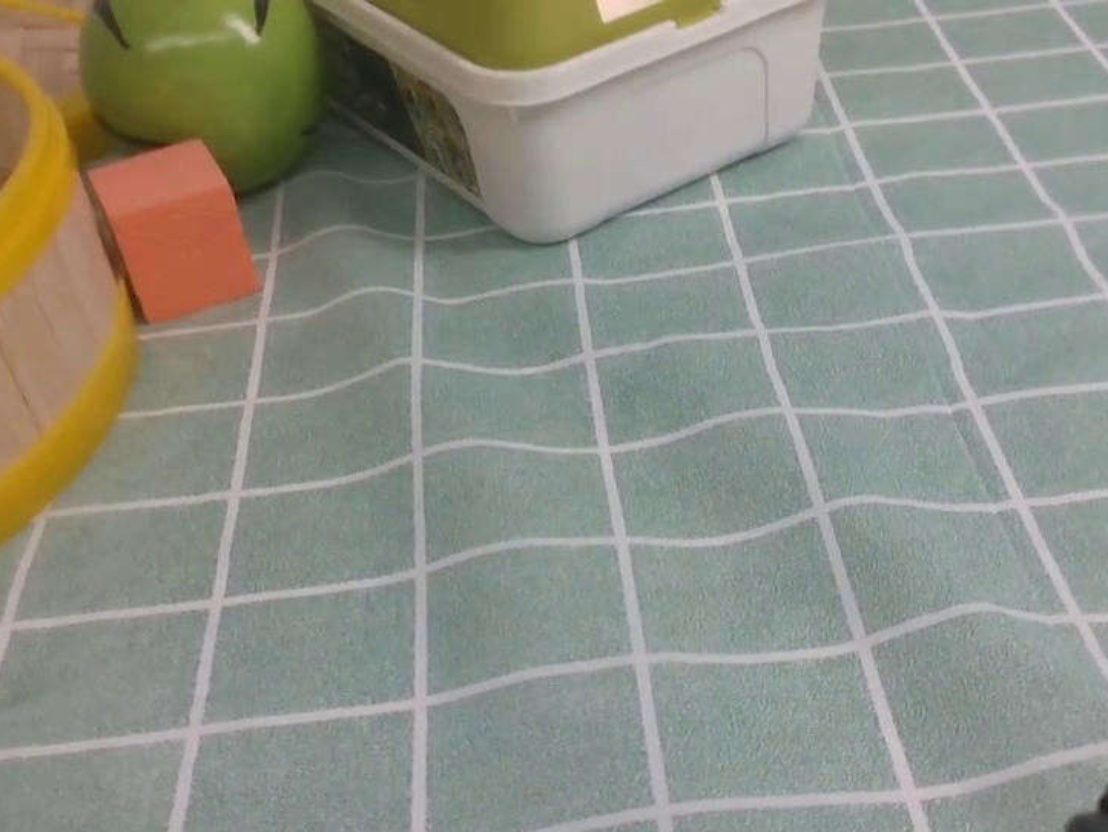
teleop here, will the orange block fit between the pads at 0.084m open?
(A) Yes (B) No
A
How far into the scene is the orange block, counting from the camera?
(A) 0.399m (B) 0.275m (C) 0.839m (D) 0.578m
A
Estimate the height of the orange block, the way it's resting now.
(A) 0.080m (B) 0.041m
B
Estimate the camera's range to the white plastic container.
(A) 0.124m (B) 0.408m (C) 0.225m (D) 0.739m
B
